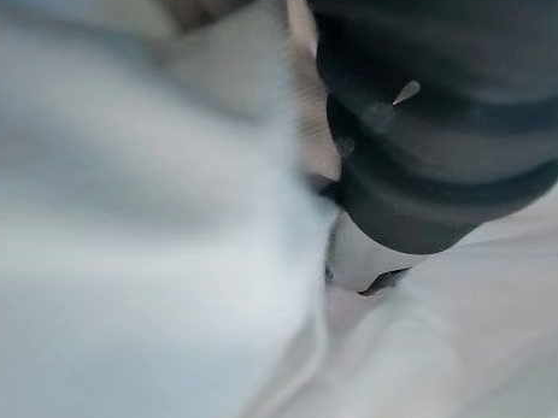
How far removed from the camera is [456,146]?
0.066 metres

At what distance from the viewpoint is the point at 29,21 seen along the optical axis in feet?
0.254

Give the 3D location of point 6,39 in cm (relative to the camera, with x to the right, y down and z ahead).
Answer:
(-5.6, -3.5, 7.5)

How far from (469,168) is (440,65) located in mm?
20

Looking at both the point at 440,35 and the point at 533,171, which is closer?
the point at 440,35

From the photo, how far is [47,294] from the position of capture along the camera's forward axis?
0.249ft

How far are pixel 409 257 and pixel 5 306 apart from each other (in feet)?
0.298

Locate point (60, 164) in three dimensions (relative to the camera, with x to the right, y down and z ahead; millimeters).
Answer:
(-47, -10, 77)

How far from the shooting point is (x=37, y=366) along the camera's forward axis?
2.94 inches

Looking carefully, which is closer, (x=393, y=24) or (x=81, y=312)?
(x=393, y=24)

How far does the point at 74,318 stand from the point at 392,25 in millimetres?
81

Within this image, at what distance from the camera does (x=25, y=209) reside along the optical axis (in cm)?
7.4

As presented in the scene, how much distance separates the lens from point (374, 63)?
0.063 metres

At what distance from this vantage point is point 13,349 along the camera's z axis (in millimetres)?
73

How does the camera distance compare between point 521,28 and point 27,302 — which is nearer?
point 521,28

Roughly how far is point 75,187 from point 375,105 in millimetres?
63

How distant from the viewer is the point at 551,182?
0.079 m

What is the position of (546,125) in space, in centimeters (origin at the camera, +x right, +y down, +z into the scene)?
(4.1, -1.3, 6.3)

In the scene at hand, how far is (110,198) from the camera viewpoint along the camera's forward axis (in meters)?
0.079
